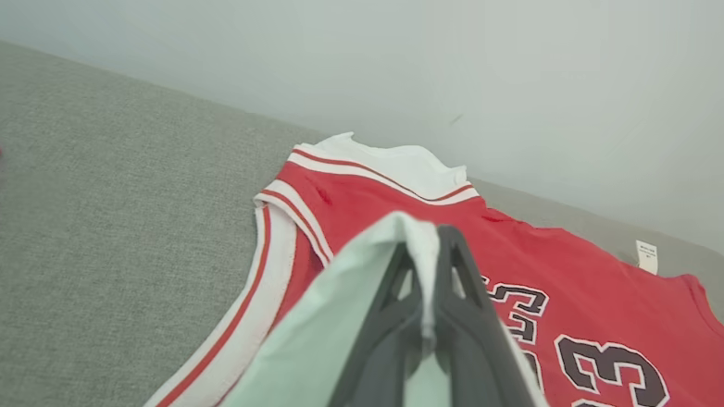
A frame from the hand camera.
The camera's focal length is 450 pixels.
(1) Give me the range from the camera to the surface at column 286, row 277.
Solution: 25.4 cm
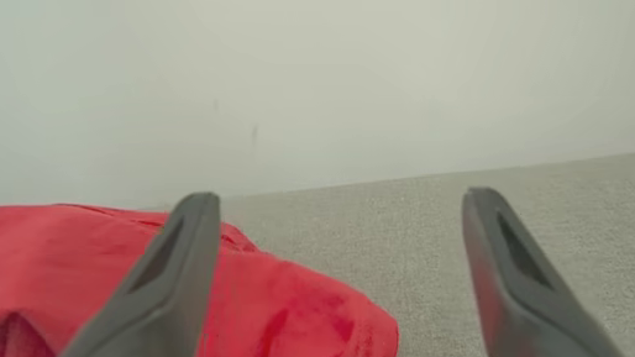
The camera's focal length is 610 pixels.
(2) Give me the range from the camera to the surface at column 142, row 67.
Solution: 61.6 cm
